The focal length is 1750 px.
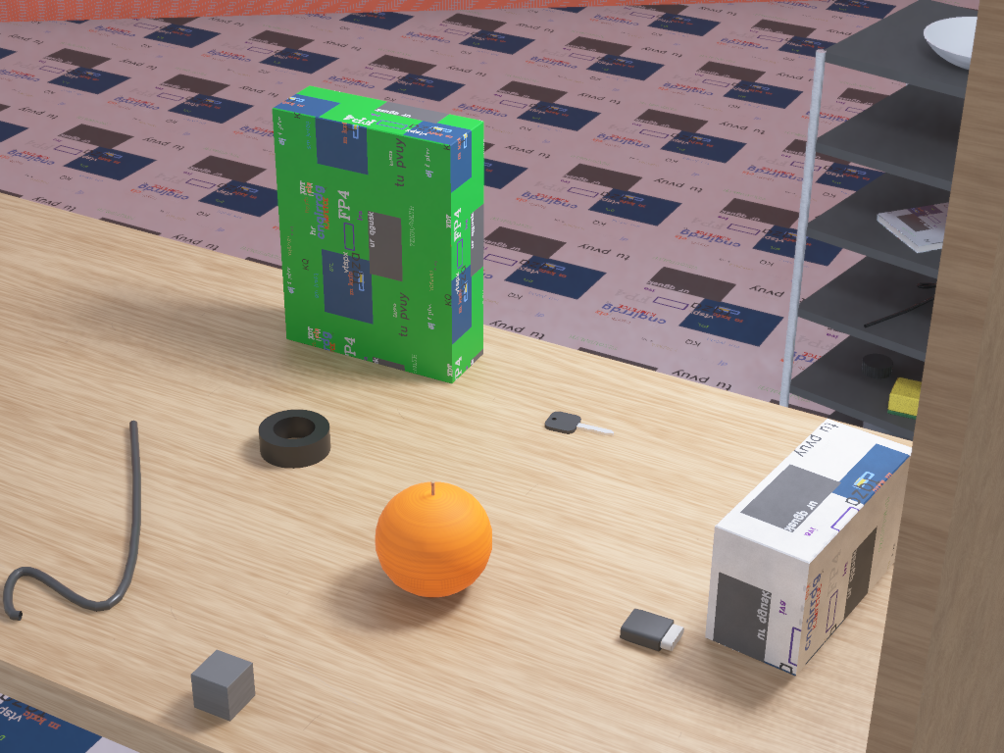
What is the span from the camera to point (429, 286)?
1.39m

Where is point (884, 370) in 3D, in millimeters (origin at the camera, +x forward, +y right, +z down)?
(2804, 614, -10)

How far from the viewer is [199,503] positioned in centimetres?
127.4

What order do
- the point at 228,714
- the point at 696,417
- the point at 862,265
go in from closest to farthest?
1. the point at 228,714
2. the point at 696,417
3. the point at 862,265

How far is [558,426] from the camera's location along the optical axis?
136.3 centimetres

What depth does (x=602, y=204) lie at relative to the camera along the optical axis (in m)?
3.73

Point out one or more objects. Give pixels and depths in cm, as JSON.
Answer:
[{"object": "plug", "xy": [651, 630], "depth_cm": 113.6}, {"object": "cube", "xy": [223, 684], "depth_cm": 106.2}]

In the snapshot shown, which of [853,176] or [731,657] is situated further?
[853,176]

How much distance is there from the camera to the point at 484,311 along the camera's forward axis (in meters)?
3.32

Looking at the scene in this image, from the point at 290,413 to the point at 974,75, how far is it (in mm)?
805

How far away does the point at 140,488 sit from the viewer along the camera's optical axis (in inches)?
50.47

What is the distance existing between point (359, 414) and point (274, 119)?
0.24m

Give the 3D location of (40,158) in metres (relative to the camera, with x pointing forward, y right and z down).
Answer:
(3.920, -1.035, -0.489)

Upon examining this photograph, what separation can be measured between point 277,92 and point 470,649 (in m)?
3.30

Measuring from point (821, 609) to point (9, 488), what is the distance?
0.60 meters

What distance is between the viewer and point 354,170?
136.7 centimetres

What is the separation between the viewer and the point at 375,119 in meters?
1.36

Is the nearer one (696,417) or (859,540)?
(859,540)
